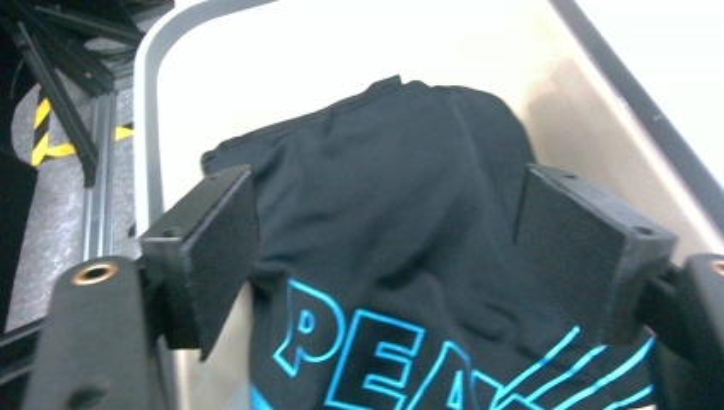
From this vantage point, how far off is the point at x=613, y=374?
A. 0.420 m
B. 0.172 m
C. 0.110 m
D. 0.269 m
B. 0.172 m

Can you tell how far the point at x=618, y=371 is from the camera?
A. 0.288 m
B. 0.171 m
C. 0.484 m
B. 0.171 m

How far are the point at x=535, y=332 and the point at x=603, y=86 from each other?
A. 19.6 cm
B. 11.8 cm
B. 11.8 cm

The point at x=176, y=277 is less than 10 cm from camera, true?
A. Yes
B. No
A. Yes

